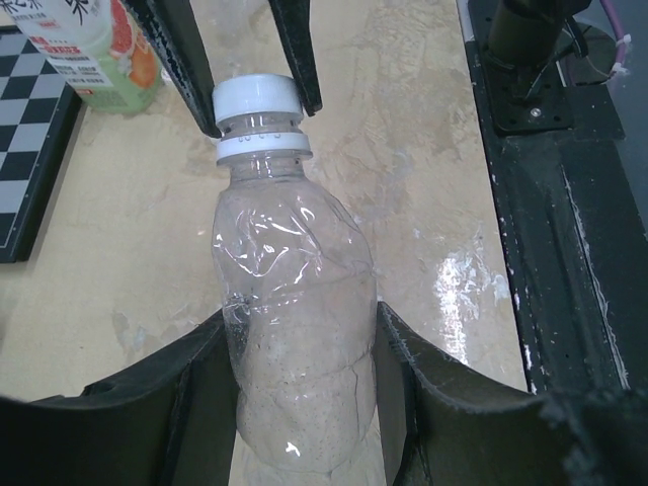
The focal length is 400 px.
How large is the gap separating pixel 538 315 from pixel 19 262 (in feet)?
1.519

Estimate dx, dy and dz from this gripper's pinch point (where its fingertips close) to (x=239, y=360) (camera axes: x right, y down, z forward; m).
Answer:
(-0.017, 0.008, -0.038)

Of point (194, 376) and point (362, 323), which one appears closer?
point (194, 376)

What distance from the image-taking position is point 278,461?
0.352ft

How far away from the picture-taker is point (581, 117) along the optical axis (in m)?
0.368

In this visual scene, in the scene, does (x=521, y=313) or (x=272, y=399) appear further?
(x=521, y=313)

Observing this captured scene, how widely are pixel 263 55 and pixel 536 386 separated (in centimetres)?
42.8

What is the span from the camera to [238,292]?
11.0 centimetres

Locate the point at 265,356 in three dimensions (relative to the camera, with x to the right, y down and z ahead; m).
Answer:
(-0.017, 0.030, 0.107)

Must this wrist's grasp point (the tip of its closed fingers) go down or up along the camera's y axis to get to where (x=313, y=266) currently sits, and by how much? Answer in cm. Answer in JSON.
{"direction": "up", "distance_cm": 1.9}

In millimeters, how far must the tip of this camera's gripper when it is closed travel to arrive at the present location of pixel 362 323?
34

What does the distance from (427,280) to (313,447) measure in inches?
9.40

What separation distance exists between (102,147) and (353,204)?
28.0cm

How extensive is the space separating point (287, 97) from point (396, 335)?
0.078 m

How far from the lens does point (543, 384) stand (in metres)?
0.285

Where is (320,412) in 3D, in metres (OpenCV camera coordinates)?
(-0.003, 0.045, 0.107)

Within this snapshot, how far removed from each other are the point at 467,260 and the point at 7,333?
40.5 cm

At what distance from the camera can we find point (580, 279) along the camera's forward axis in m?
0.310

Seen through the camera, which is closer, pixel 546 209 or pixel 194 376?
pixel 194 376

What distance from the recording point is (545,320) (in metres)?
0.302

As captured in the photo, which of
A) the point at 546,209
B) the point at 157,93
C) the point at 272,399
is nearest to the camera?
the point at 272,399

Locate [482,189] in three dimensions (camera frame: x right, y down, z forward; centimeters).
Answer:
(13.8, -5.1, 35.7)

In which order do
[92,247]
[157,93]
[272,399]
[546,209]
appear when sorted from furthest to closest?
[157,93]
[92,247]
[546,209]
[272,399]

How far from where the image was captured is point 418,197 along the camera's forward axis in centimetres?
36.0

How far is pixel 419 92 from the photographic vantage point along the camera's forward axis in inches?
16.11

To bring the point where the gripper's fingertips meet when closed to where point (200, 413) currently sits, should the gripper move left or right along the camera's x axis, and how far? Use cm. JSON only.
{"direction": "left", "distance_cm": 2.1}

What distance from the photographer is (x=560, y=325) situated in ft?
0.982
